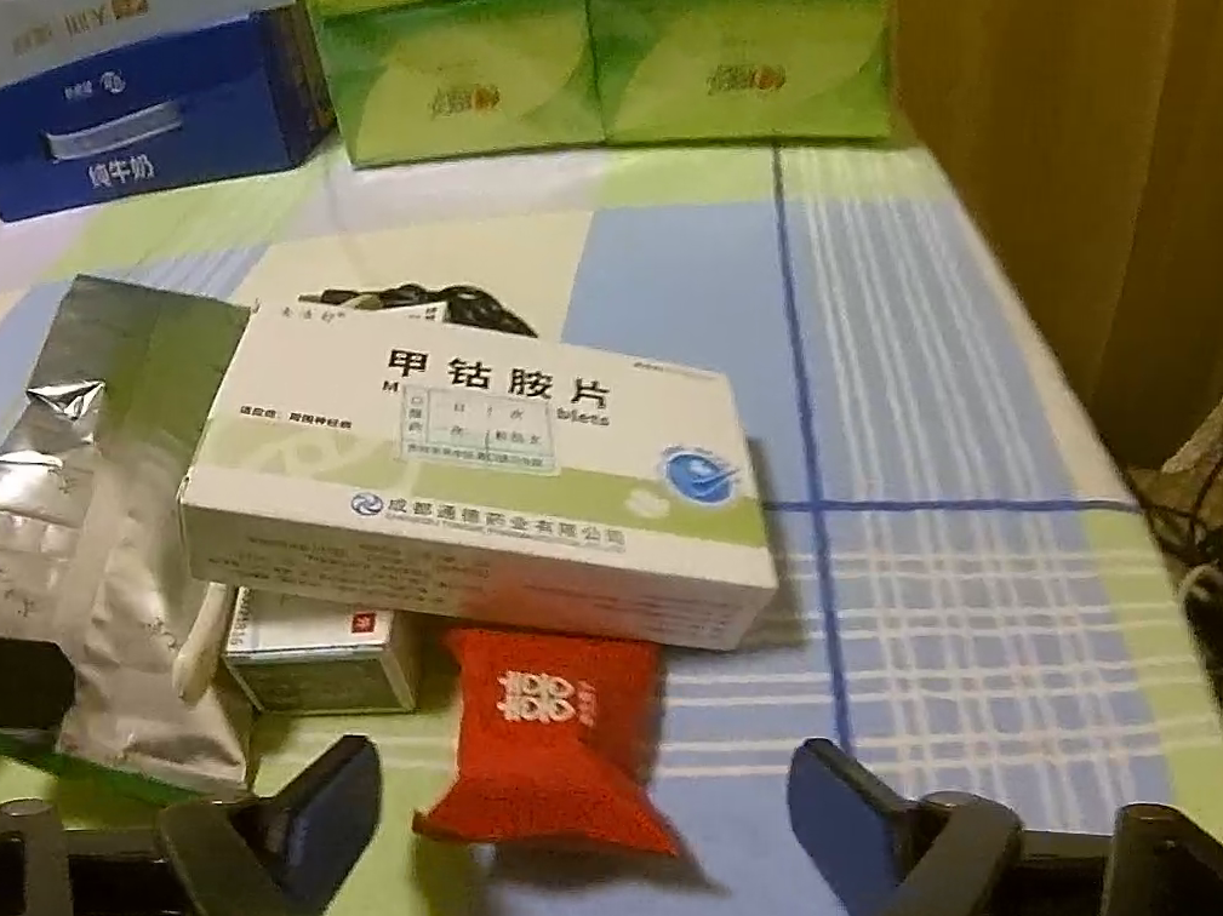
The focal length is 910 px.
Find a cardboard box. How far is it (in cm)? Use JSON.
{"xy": [373, 462], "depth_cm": 17.9}
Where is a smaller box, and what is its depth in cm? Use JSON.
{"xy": [218, 101], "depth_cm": 40.8}
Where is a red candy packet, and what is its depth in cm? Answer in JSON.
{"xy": [555, 746], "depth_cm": 16.0}
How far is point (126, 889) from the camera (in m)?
0.081
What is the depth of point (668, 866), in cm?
16.6
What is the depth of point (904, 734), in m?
0.179
